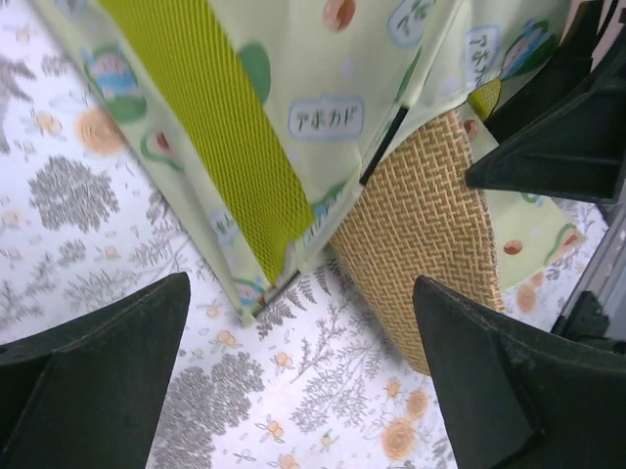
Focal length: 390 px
i need the depth for point (81, 382)
7.8 cm.
dist point (187, 130) to point (252, 149)?
5.5 cm.
What's the z-distance of point (35, 136) from the camera?
29.3 cm.
